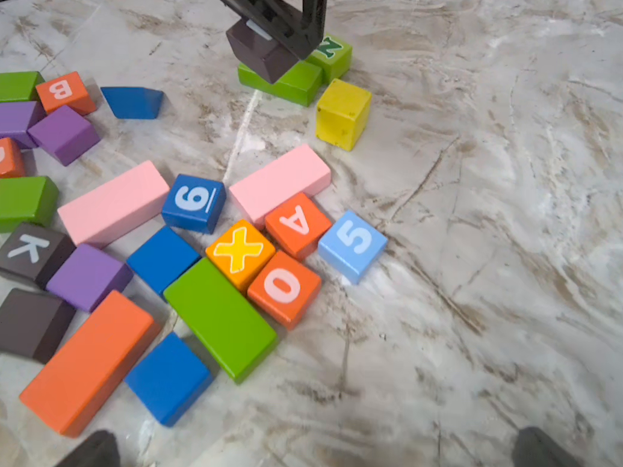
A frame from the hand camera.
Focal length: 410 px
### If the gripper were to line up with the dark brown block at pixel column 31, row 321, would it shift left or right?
left

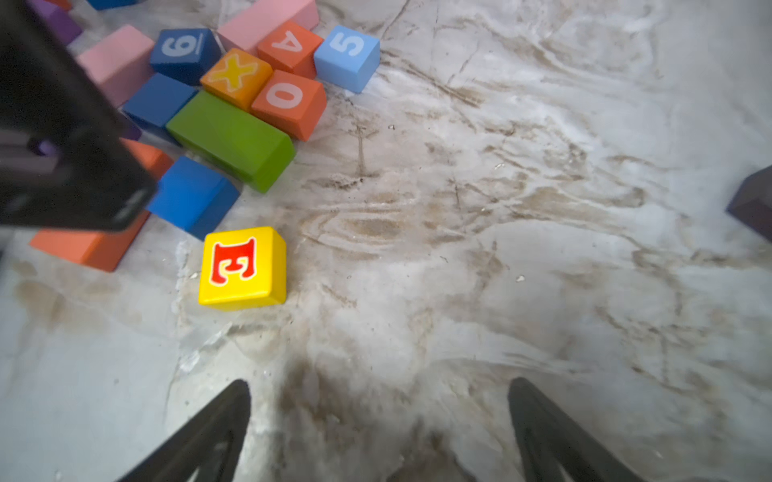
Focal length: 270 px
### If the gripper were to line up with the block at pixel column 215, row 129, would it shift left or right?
left

